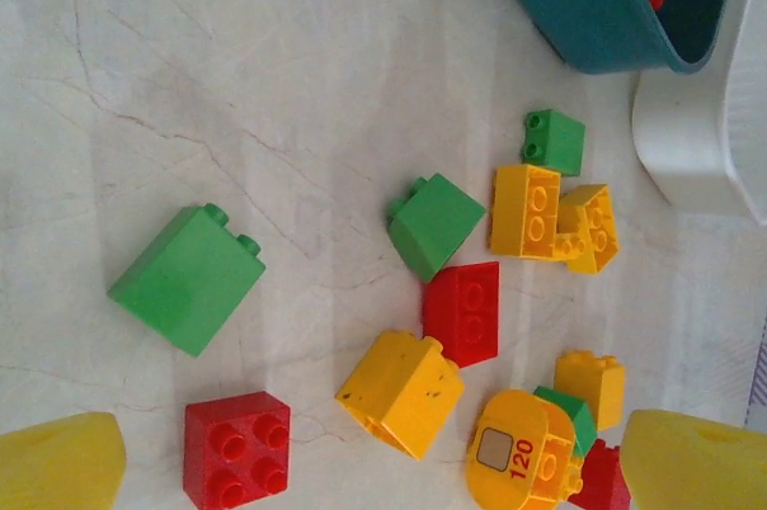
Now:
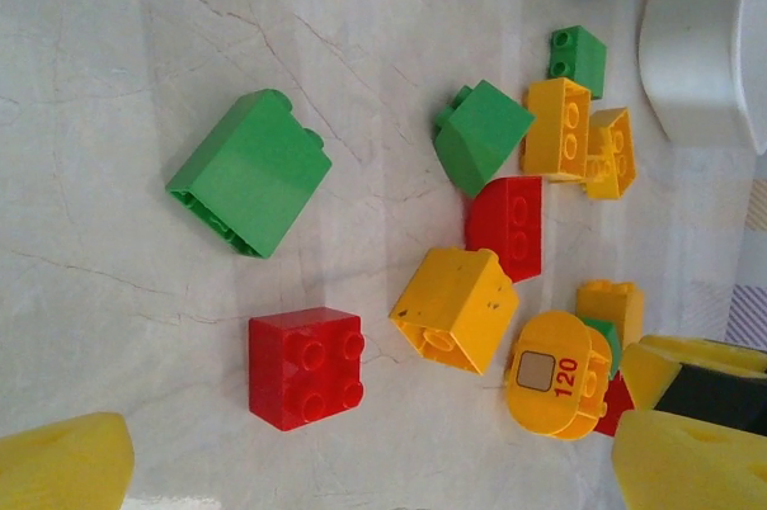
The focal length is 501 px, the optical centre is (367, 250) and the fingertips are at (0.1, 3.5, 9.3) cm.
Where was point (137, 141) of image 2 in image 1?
[81, 255]
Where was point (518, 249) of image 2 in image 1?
[472, 333]
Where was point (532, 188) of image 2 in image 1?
[488, 273]
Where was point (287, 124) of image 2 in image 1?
[219, 237]
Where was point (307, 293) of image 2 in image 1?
[248, 379]
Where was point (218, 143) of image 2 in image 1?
[151, 258]
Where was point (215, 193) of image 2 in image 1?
[145, 303]
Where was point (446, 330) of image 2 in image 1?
[378, 420]
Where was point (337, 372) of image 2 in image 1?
[259, 461]
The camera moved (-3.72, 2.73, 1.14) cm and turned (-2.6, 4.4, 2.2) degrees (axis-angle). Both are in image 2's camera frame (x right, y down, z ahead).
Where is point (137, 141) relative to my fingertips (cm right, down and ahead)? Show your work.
Same point in image 1: (81, 255)
Lens distortion: small
Corrected for the turn = (81, 255) rotated by (2.6, -4.4, -2.2) degrees = (28, 244)
Disparity in x = 28 − 137 = -109 px
Pixels from centre = 28 − 367 = -339 px
Depth = (focal length × move right − pixels from centre × move ahead) ÷ disparity = (501 × (-3.72) − (-339) × 1.14) ÷ (-109) = (-1863.72 − (-386.46)) ÷ (-109) = -1477.26 ÷ (-109) = 13.6 cm
Right of the camera = (x − centre x) × depth ÷ focal length = (137 − 367) × 13.6 ÷ 501 = -6.2 cm
Down from the camera = (y − centre y) × depth ÷ focal length = (141 − 250) × 13.6 ÷ 501 = -3.0 cm
Offset = (right, down, depth) − fingertips = (-6.2, -3.0, 13.6) − (0.1, 3.5, 9.3) = (-6.3, -6.5, 4.3) cm
Would the fingertips close on that exact spot? no
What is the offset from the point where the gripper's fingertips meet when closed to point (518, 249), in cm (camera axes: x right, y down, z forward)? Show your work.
Same point in image 1: (472, 333)
Lens distortion: small
Corrected for the turn = (472, 333) rotated by (2.6, -4.4, -2.2) degrees = (434, 306)
Disparity in x = 434 − 518 = -84 px
Pixels from centre = 434 − 367 = 67 px
Depth = (focal length × move right − pixels from centre × move ahead) ÷ disparity = (501 × (-3.72) − 67 × 1.14) ÷ (-84) = (-1863.72 − 76.38) ÷ (-84) = -1940.1 ÷ (-84) = 23.1 cm
Right of the camera = (x − centre x) × depth ÷ focal length = (518 − 367) × 23.1 ÷ 501 = 7.0 cm
Down from the camera = (y − centre y) × depth ÷ focal length = (249 − 250) × 23.1 ÷ 501 = 0.0 cm
Offset = (right, down, depth) − fingertips = (7.0, 0.0, 23.1) − (0.1, 3.5, 9.3) = (6.9, -3.5, 13.8) cm
Would the fingertips close on that exact spot? no
